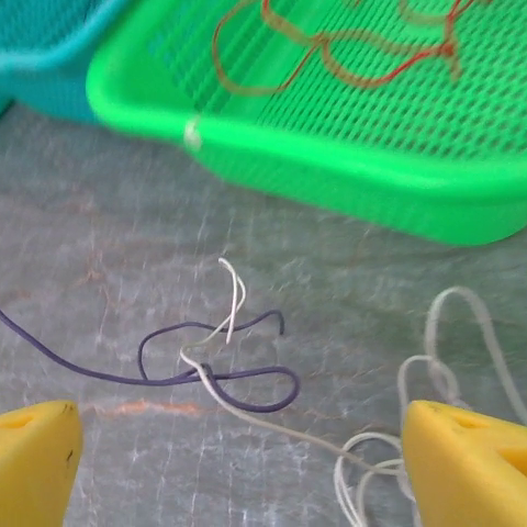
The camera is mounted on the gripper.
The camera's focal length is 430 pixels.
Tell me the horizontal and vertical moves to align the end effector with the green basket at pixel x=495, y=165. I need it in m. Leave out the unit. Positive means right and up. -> 0.070, 0.045
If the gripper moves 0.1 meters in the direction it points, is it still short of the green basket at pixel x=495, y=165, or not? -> nope
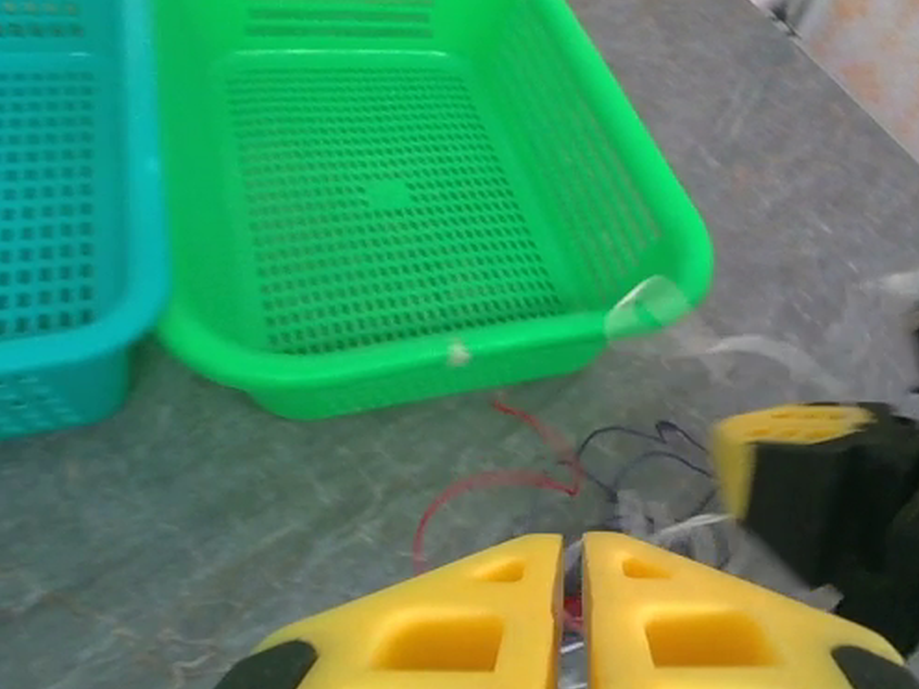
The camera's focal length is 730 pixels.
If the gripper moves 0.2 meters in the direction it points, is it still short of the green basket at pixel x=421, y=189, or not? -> yep
